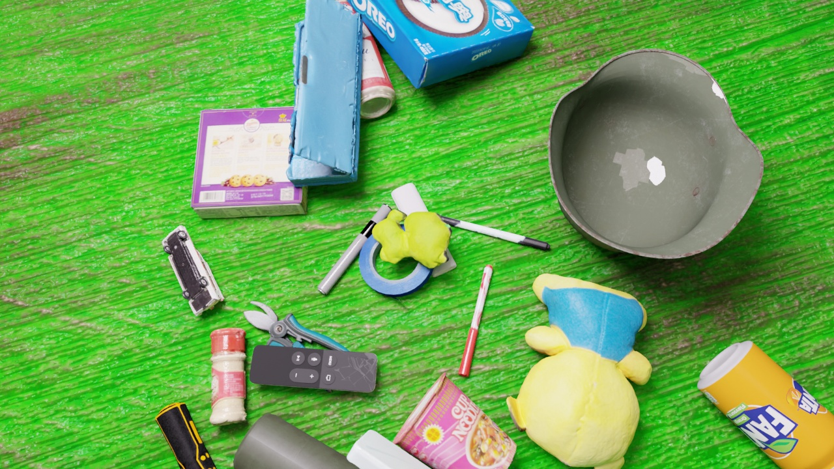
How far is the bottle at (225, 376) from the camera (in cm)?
70.0
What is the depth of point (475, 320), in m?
0.724
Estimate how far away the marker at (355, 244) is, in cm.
76.4
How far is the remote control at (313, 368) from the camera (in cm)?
69.8
